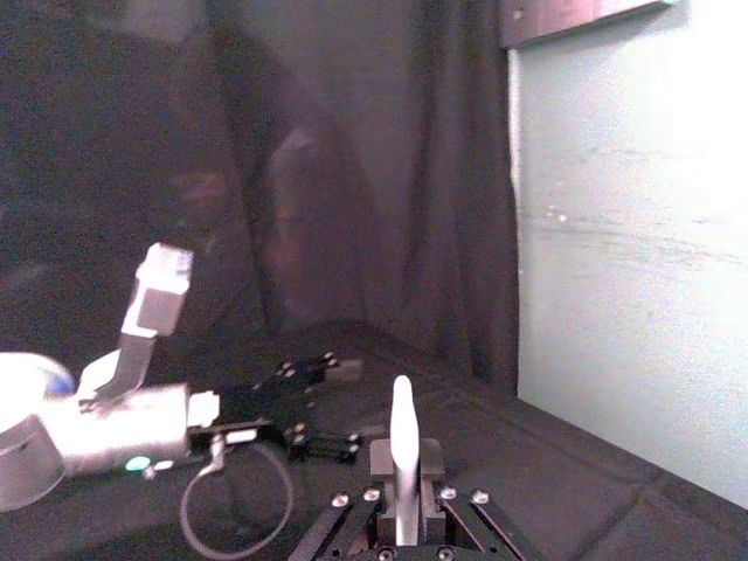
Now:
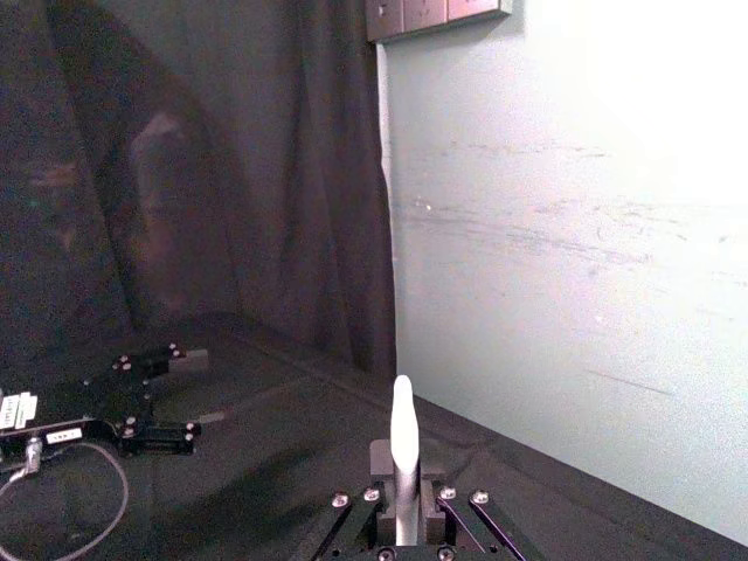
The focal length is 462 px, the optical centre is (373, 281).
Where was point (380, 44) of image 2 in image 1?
[514, 50]
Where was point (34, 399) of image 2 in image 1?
[216, 399]
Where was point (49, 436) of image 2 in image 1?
[229, 436]
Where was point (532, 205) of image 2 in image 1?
[691, 214]
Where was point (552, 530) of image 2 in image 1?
out of view
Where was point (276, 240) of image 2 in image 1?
[401, 250]
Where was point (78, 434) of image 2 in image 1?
[252, 436]
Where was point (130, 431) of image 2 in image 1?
[300, 438]
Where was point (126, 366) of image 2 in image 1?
[289, 373]
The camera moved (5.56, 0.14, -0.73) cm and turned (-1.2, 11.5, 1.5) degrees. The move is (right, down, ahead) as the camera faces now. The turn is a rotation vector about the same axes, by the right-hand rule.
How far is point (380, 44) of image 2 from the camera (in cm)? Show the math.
Match in image 1: (514, 50)
Lens distortion: small
Without the rotation = (514, 50) rotated by (1.2, -11.5, -1.5) degrees = (412, 45)
Parallax in x = 412 − 380 = 32 px
Pixels from centre = 412 − 373 = 39 px
Depth = (focal length × move right − pixels from centre × move ahead) ÷ parallax = (462 × 5.56 − 39 × (-0.73)) ÷ 32 = (2568.72 − (-28.47)) ÷ 32 = 2597.19 ÷ 32 = 81.2 cm
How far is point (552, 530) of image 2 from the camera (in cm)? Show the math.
Match in image 1: out of view, so can't triangulate
Depth ≈ 38.4 cm
